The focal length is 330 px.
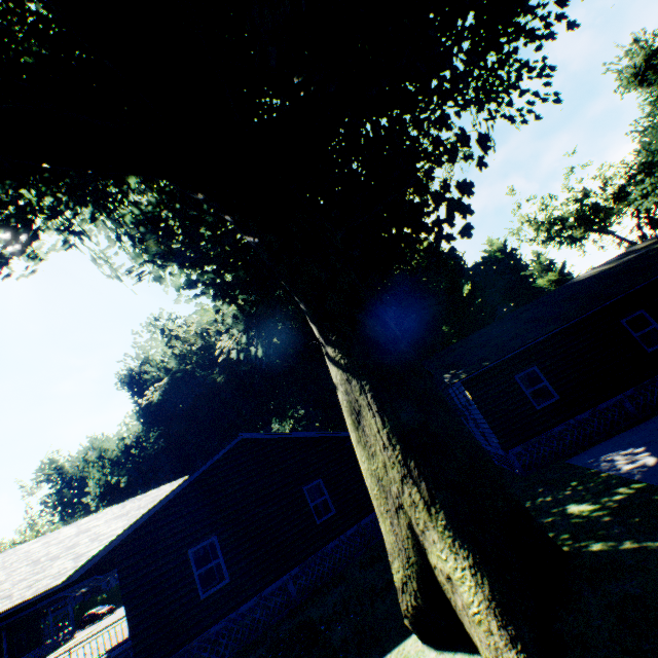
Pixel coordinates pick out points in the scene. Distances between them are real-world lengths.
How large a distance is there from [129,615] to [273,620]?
15.9 ft

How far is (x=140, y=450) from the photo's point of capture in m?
26.1

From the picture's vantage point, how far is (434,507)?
607 cm

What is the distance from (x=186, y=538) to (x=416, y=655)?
29.4ft

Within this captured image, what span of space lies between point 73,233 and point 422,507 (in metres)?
16.5

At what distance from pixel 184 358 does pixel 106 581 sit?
218ft

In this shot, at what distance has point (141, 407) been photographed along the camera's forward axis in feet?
84.9

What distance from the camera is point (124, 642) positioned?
54.5 ft

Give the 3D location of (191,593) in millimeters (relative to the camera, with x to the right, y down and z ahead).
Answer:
(-4706, 9078, 11281)

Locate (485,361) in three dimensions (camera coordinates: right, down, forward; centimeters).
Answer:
(674, 139, 1415)

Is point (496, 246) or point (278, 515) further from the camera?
point (496, 246)

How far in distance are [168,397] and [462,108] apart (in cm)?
2604

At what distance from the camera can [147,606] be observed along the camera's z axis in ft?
34.9

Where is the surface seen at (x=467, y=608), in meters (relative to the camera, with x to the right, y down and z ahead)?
(2.18, 4.40, 5.19)

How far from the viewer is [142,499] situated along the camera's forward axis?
50.8ft

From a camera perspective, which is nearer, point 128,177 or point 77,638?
point 128,177

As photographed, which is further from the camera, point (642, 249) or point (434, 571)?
point (642, 249)

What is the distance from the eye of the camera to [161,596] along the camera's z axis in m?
10.9

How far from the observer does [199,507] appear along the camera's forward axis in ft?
41.8

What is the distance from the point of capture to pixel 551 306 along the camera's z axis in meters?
16.7

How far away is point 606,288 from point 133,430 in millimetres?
32664

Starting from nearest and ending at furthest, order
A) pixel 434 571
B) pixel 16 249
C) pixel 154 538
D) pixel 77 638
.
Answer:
1. pixel 434 571
2. pixel 154 538
3. pixel 16 249
4. pixel 77 638

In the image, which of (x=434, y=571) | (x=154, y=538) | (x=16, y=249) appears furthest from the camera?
(x=16, y=249)
